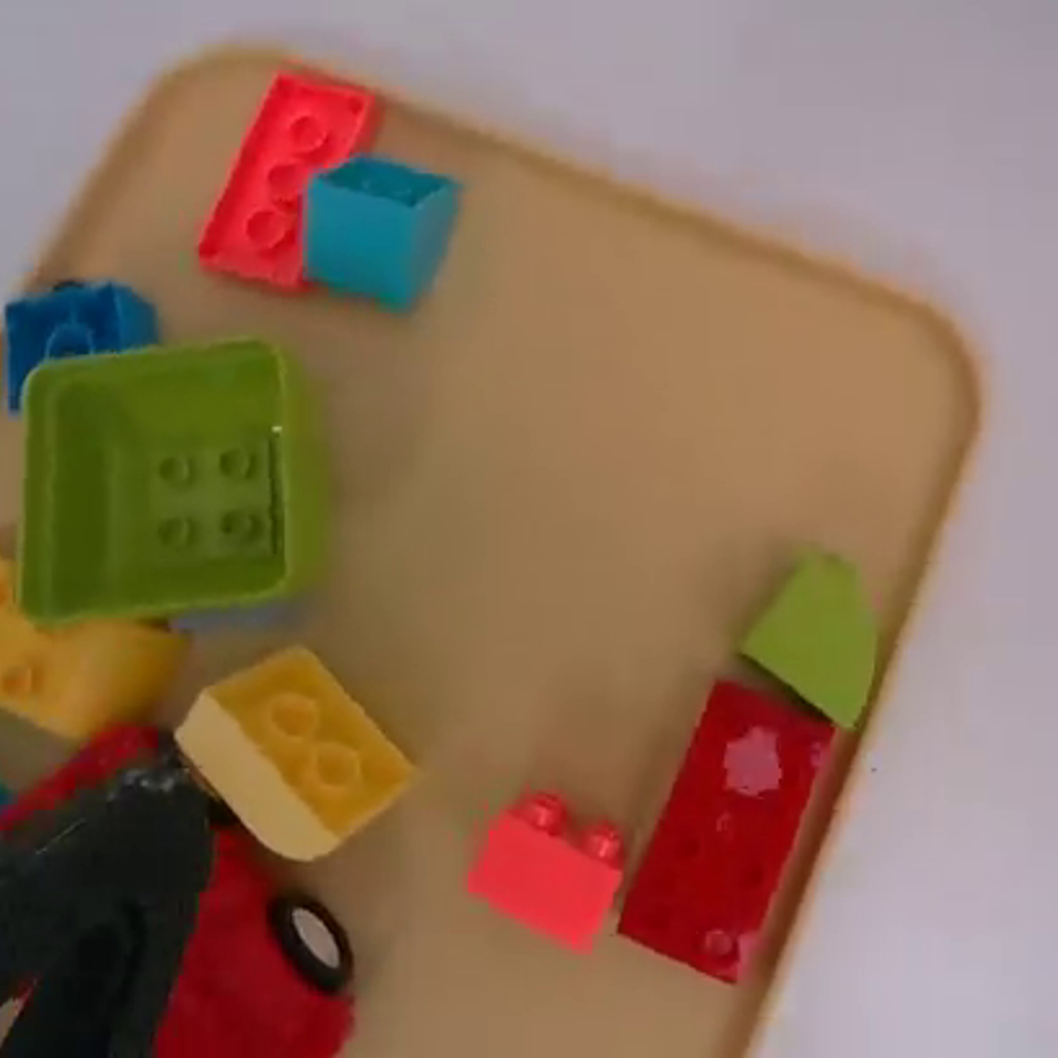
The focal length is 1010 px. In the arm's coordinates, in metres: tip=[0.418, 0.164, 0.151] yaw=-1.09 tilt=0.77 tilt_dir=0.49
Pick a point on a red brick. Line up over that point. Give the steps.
Red brick: at (728, 834)
Going straight down, the gripper lands at: (687, 789)
Error right in the picture ≈ 0.009 m
Error up in the picture ≈ -0.010 m
Picture right, in the arm's axes = (cos(yaw), sin(yaw)) = (cos(-1.09), sin(-1.09)) = (0.462, -0.887)
Picture up, in the arm's axes = (-sin(yaw), cos(yaw)) = (0.887, 0.462)
Move = error right × picture right + error up × picture up = 0.009 × (0.462, -0.887) + (-0.010) × (0.887, 0.462) = (-0.005, -0.013) m
New position = tip + move = (0.418, 0.164) + (-0.005, -0.013) = (0.413, 0.151) m
Distance to move = √((-0.005)² + (-0.013)²) = 0.014 m
Lined up already (within 0.02 m)? 0.014 < 0.02, so yes
